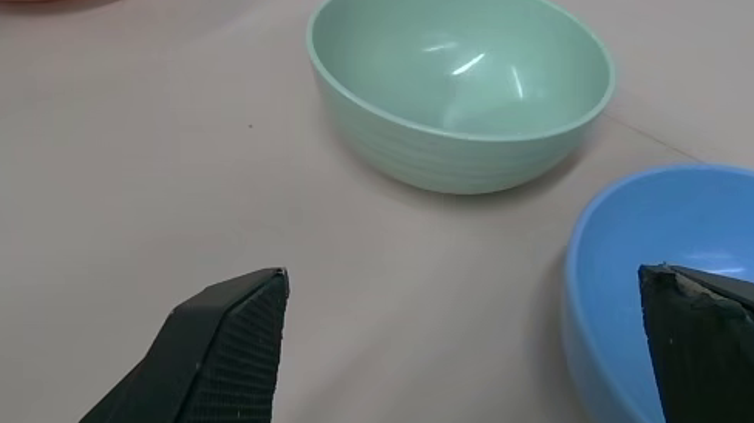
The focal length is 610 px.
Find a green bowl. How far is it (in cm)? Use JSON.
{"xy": [461, 82], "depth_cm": 30.5}
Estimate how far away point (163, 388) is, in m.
0.065
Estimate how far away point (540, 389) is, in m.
0.211
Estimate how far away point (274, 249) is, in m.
0.243
